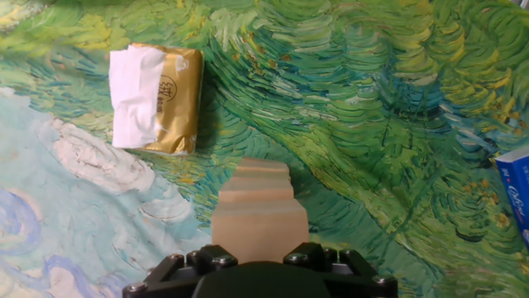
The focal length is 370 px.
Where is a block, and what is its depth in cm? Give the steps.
Pixel: (241, 189)
Opposite edges: (219, 190), (292, 187)
Size in pixels = sqrt((292 - 219)^2 + (190 - 187)^2) = 73 px
Physical size: about 6.0 cm
Depth = focal length * physical size / size in pixels = 370 * 6.0 / 73 = 30.4 cm
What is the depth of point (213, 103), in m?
0.526
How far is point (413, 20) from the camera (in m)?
0.529
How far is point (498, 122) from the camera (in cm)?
53.5
